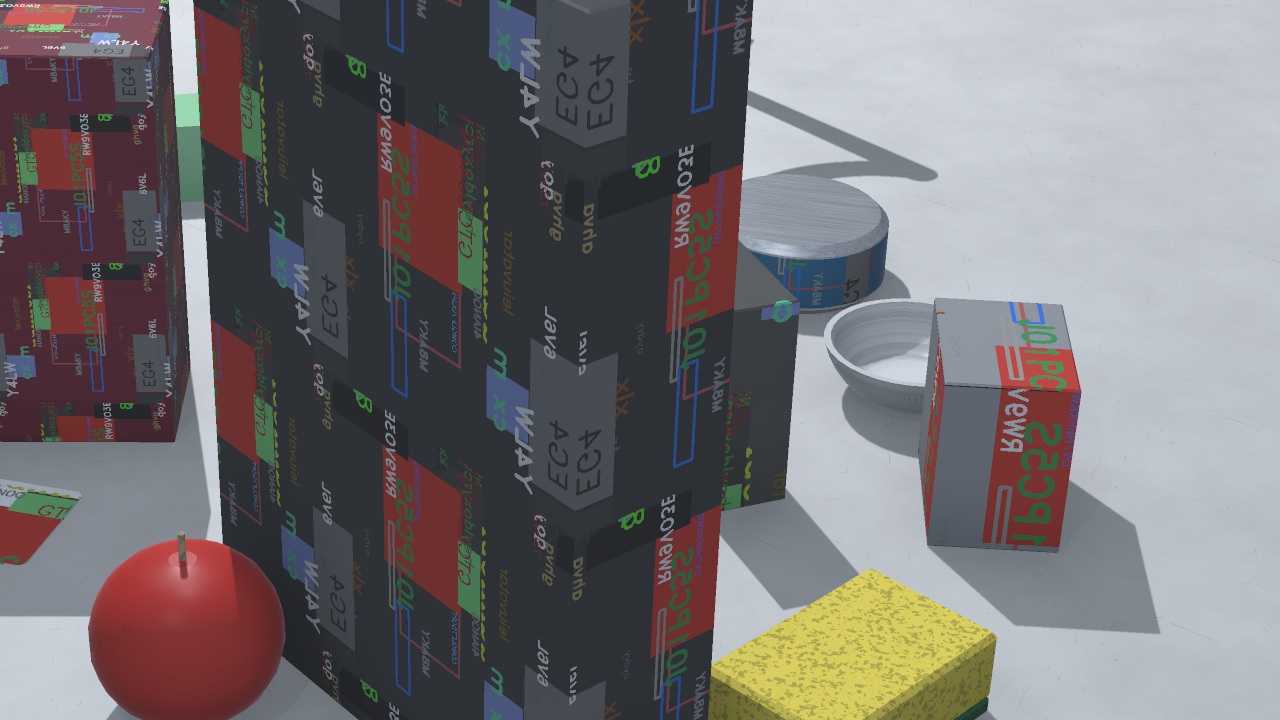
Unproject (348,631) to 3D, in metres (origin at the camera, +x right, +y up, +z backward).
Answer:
(-0.099, -0.092, -0.834)

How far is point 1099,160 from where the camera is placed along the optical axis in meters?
1.287

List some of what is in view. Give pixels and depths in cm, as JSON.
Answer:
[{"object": "can", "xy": [815, 238], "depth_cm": 111.4}]

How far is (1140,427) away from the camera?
3.429ft

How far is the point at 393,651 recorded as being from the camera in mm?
814

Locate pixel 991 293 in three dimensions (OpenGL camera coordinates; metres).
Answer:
(0.165, 0.031, -1.149)

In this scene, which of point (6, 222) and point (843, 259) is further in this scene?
point (843, 259)

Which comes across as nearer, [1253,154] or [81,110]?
[81,110]

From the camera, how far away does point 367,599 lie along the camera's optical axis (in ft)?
2.681

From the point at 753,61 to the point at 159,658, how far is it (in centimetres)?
68.0

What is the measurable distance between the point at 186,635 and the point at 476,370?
157mm

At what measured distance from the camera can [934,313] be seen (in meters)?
0.981

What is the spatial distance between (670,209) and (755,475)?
1.000ft

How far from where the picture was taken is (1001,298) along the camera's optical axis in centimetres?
114.5

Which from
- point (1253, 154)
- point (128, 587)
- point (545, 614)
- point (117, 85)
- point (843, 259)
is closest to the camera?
point (545, 614)

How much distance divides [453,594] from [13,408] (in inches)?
11.75

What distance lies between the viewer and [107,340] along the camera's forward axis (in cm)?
98.0

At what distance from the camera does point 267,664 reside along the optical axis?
2.710 feet
